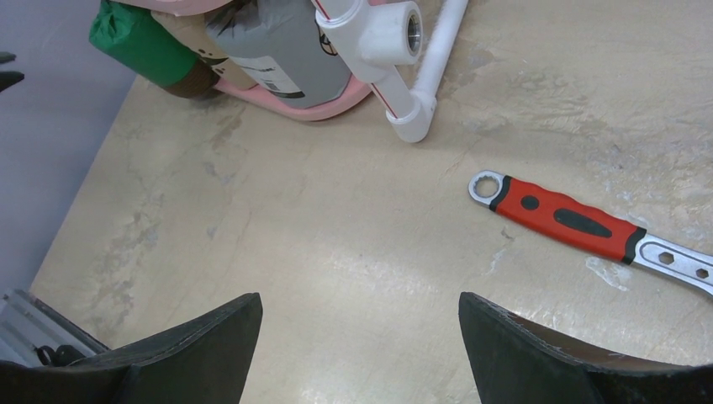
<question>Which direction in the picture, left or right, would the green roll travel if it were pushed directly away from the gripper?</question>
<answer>Left.</answer>
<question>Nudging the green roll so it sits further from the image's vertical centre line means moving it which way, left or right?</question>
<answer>Left.</answer>
